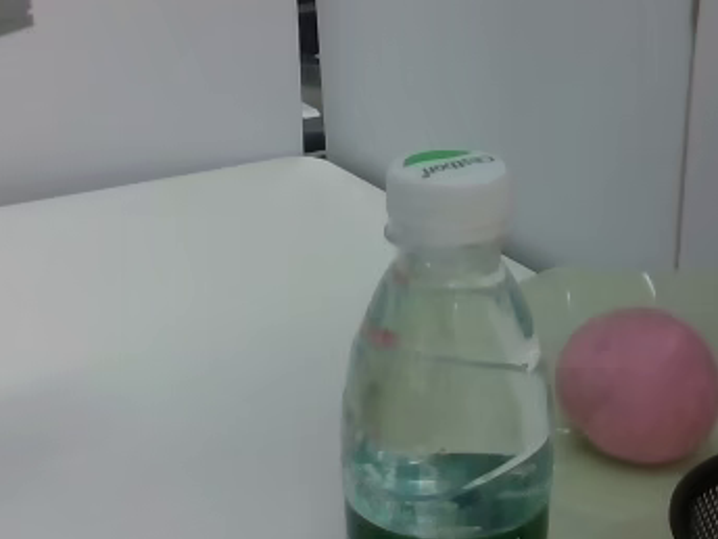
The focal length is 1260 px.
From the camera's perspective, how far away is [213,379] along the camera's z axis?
61.6 centimetres

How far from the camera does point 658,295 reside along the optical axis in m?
0.569

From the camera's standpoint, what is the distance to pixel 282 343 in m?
0.653

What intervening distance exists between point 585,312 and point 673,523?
270mm

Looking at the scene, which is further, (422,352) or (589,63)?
(589,63)

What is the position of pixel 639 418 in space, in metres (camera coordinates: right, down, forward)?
(0.111, 0.059, 0.499)

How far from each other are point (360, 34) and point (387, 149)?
0.265 ft

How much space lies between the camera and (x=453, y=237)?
31.9 cm

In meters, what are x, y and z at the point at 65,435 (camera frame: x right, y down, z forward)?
(-0.131, 0.074, 0.565)

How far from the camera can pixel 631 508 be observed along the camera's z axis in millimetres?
492

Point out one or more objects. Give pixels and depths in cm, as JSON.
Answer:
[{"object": "pale panelled wall", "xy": [522, 5], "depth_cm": 70.4}]

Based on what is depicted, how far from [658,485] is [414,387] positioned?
210mm

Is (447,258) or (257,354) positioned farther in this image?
(257,354)

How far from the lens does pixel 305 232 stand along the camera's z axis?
0.805 meters

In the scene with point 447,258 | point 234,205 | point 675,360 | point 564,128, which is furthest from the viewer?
point 234,205

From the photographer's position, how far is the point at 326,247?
78.0cm

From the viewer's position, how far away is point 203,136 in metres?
0.928

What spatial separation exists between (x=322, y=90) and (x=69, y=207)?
0.732 ft
